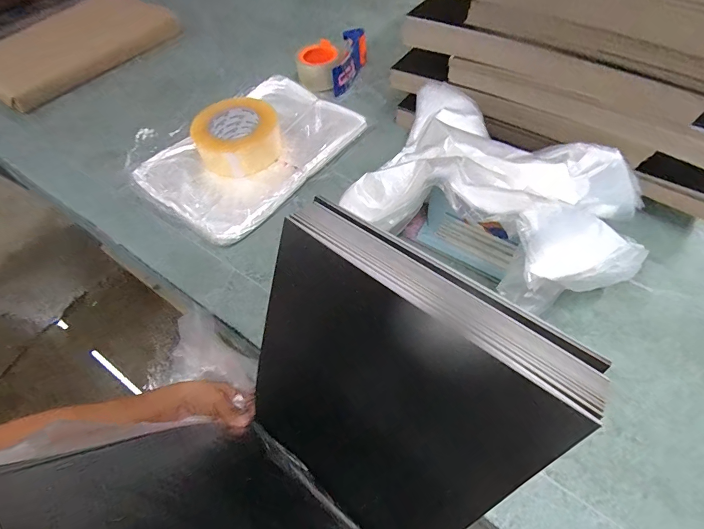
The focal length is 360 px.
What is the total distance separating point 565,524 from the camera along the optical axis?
1.067ft

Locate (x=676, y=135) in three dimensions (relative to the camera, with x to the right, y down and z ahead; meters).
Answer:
(0.399, -0.158, 0.440)

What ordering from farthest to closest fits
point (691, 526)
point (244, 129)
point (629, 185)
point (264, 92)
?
point (264, 92) > point (244, 129) > point (629, 185) > point (691, 526)

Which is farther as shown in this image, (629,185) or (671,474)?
(629,185)

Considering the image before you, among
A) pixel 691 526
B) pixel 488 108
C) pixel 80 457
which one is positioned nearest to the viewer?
pixel 80 457

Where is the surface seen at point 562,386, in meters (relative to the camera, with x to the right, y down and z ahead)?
(0.131, 0.076, 0.223)

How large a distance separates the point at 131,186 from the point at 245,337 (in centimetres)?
34.4

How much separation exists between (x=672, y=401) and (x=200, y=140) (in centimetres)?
72.9

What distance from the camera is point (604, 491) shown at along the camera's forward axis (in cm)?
33.8

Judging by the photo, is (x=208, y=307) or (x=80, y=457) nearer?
(x=80, y=457)

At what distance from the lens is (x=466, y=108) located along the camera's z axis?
484 millimetres

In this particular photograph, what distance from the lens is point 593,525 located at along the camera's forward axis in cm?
32.4

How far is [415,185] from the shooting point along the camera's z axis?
16.27 inches

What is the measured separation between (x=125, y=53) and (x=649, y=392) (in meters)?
1.232

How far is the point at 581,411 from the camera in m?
0.210

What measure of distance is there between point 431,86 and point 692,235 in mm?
418

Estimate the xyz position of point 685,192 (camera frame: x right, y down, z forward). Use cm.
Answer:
(41.7, -9.0, 44.8)

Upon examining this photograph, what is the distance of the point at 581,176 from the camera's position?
389 mm

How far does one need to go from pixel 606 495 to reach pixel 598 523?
0.088 ft

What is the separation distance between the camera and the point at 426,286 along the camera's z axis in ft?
0.869

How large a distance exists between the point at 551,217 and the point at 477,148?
0.415 ft

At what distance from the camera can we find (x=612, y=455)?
0.354 m

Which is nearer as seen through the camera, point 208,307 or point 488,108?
point 208,307
